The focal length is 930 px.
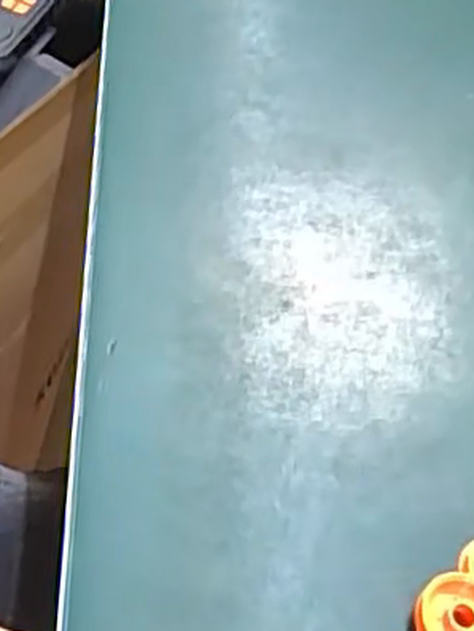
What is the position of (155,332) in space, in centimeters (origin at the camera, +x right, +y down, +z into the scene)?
(-3.3, 0.6, 36.8)

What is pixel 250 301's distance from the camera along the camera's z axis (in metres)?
0.377

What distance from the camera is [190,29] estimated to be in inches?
17.57

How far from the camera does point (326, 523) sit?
1.111 ft

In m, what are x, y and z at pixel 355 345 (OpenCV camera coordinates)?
(0.045, 0.011, 0.372)

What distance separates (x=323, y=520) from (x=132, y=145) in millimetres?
183

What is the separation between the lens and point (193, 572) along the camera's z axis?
12.77 inches

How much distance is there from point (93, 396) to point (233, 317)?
6.4cm

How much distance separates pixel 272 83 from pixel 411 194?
0.284ft

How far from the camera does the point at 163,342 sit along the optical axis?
36.6cm

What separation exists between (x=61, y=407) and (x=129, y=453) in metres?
0.578

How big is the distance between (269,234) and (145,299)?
61mm

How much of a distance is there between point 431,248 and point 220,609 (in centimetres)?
17.1

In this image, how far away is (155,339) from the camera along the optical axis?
0.366 m

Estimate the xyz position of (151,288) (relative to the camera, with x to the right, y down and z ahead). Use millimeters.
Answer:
(-35, -11, 378)

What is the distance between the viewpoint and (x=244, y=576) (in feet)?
1.069

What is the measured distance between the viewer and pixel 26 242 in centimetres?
64.3

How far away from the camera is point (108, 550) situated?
1.063 ft
